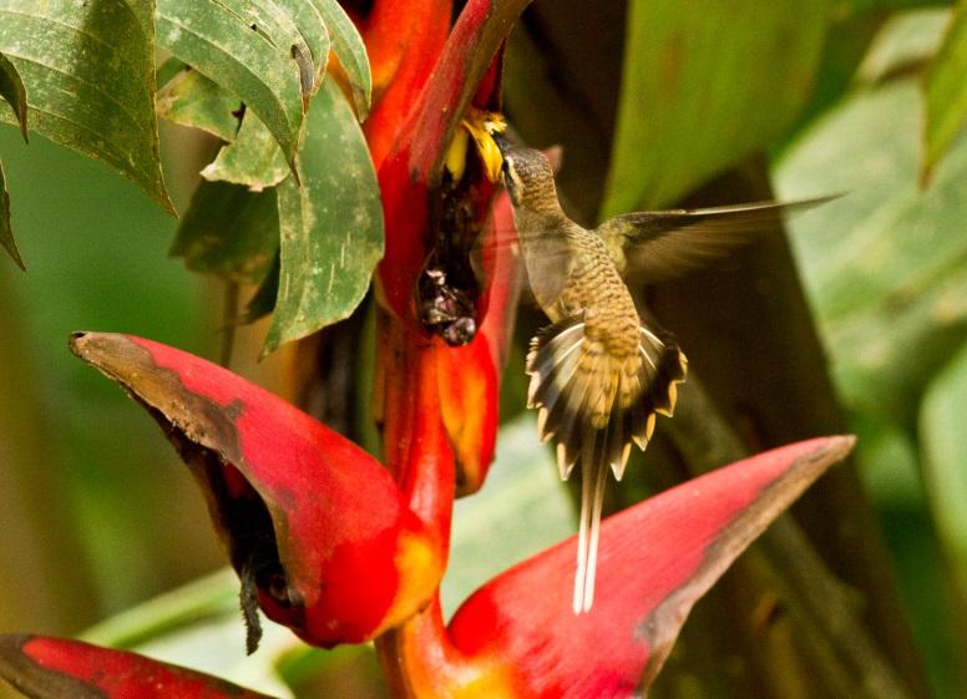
Need the farther of point x=784, y=543 and the red bract at x=627, y=594 from the camera. Reply in plain English.
I think point x=784, y=543.
How far is point x=396, y=599 from the red bract at x=627, y=594 (cm)? A rough figure will do. Reply in plain English.
Just about 6 cm.
Length of the straight line joining point x=310, y=5 and point x=421, y=424 (cm)? A rough figure will do. Reply in plain English.
12 cm
In this picture, how far from the camera is point x=421, y=424 (cm)? A rough figure will do. Reply in plain English.
About 58 cm from the camera.
What's the depth of point x=396, y=599 in this frame (cm)? A rough figure will do. Reply in plain English.
It's 55 cm away.
Depth of point x=310, y=5 from the viewer (cm)? A rough figure will do. Reply in plain English.
51 cm, roughly.
